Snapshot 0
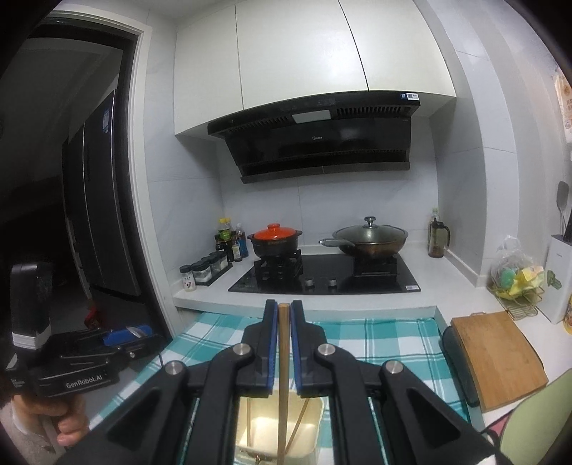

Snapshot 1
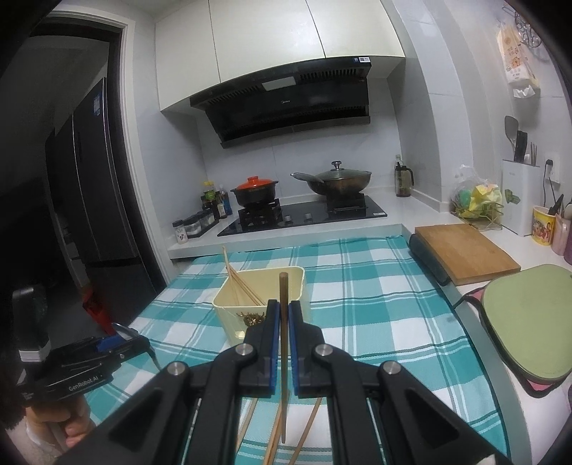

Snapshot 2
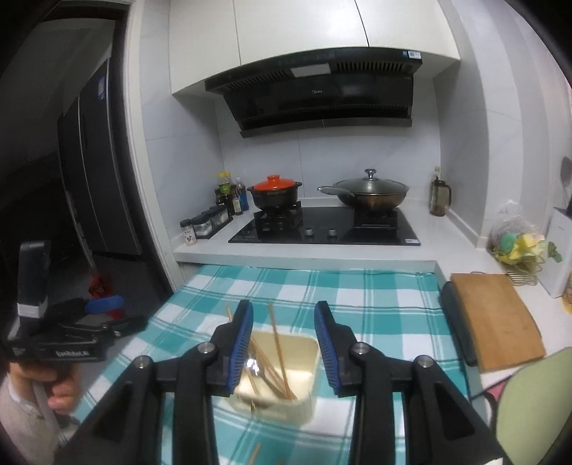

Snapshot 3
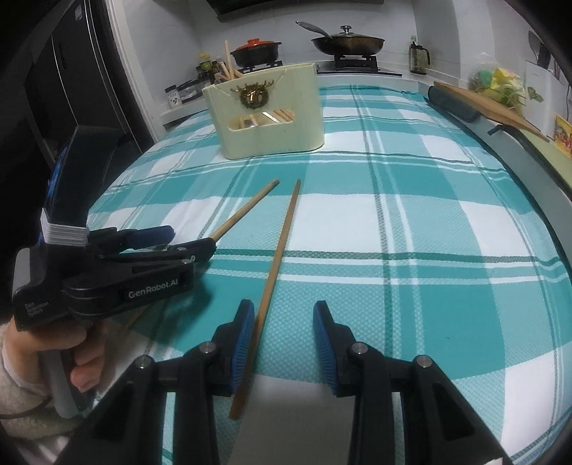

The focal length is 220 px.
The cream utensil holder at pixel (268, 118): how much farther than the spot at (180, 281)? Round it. About 14 cm.
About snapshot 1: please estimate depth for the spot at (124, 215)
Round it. About 87 cm.
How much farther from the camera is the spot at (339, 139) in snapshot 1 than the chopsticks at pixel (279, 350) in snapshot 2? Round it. 78 cm.
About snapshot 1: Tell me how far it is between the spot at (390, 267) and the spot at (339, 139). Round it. About 90 cm.
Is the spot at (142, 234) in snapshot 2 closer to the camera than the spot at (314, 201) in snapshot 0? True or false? True.
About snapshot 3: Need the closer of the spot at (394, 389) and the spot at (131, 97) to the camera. The spot at (394, 389).
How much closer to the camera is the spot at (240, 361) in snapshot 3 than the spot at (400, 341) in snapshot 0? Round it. 44 cm.
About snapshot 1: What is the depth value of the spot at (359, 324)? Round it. About 41 cm.
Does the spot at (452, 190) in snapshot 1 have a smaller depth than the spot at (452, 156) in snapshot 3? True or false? False.
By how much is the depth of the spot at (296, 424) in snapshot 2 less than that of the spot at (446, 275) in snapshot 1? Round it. 9 cm.
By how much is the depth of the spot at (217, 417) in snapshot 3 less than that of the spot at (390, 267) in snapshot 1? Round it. 48 cm.
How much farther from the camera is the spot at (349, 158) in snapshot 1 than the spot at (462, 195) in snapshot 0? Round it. 52 cm.
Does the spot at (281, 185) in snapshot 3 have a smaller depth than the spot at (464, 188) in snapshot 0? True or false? True.
